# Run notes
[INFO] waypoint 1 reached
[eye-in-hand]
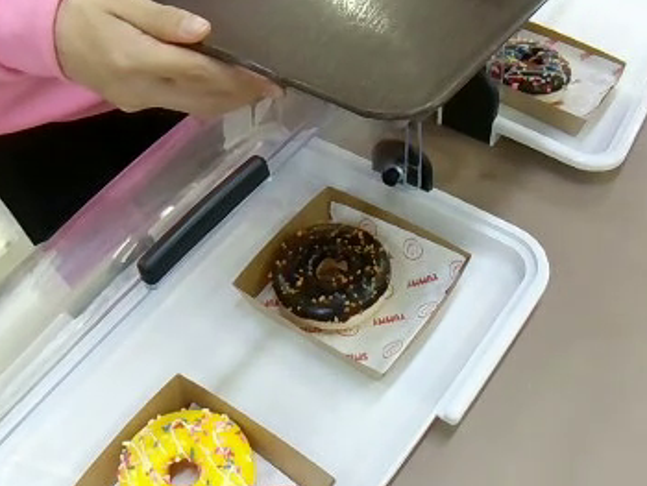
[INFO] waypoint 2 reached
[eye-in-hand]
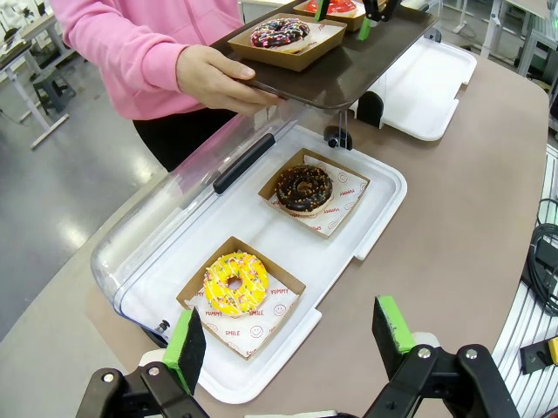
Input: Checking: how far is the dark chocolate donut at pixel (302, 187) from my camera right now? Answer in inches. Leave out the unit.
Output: 20.6
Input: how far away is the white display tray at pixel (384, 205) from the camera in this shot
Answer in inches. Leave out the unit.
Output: 19.9
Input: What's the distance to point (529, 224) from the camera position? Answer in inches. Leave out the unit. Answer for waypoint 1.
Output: 22.8
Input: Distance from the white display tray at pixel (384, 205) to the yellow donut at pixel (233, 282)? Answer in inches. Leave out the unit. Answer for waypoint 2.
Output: 10.7
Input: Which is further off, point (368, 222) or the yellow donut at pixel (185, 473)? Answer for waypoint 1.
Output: point (368, 222)
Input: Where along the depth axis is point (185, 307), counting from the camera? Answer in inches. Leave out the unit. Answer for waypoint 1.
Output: 20.9
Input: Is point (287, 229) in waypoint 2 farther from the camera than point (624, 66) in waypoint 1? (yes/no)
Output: no
